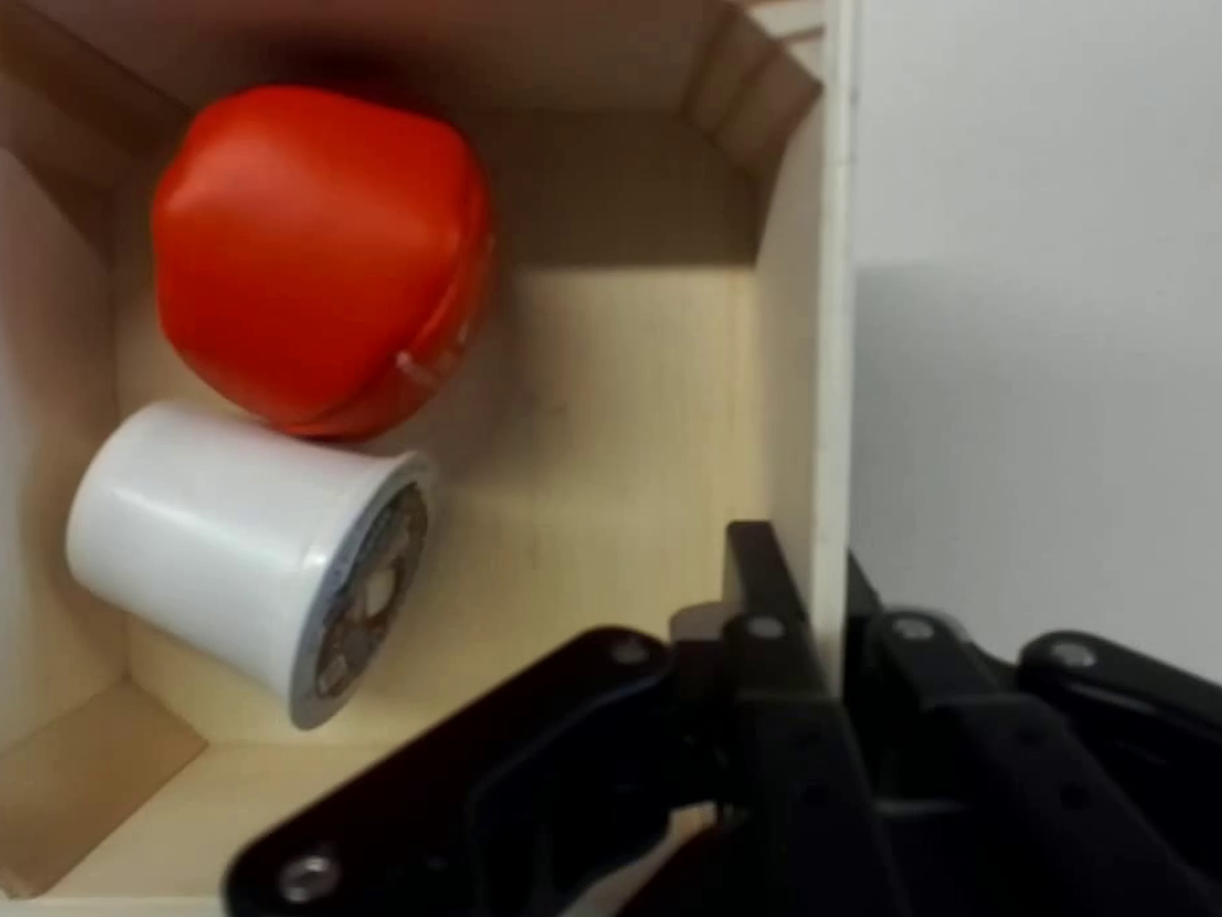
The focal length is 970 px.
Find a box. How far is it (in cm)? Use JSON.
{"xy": [649, 421], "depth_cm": 19.0}
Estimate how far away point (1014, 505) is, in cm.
24.4
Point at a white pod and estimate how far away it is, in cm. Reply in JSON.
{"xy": [214, 528], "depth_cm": 15.5}
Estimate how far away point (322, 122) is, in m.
0.148
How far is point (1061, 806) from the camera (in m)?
0.087
